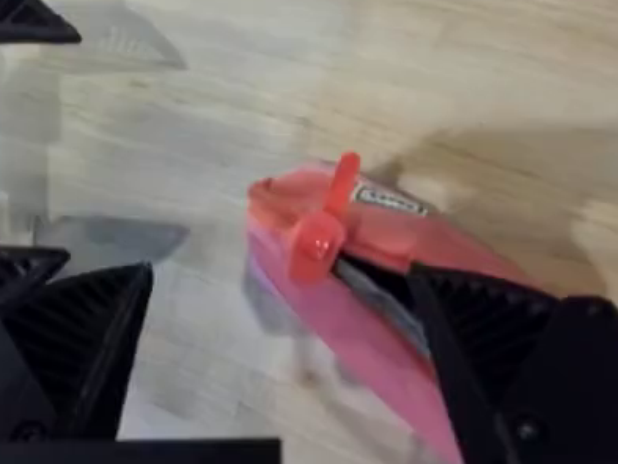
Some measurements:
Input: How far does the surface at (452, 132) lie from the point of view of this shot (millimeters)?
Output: 320
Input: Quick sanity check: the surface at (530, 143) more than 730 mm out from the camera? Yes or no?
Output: No
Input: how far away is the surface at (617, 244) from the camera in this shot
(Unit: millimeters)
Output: 306
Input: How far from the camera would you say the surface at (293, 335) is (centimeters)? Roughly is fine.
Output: 34
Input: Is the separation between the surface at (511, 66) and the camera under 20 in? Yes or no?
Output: Yes
